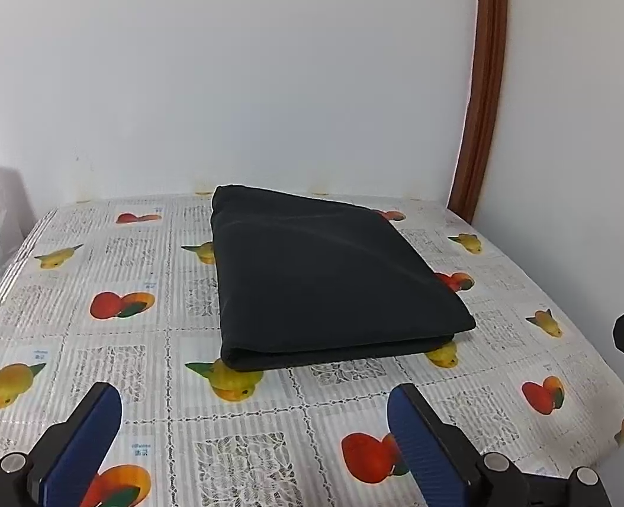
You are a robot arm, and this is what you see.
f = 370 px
the spot at pixel [543, 391] z-depth: 36.9 centimeters
distance between the spot at pixel [543, 391] and the spot at pixel [41, 262]: 73.2 centimeters
range to the spot at pixel [179, 401]: 29.7 centimeters
range the spot at pixel [317, 182] to the spot at pixel [192, 410]: 59.3 centimeters
depth reading for the spot at pixel [192, 410]: 29.2 centimeters
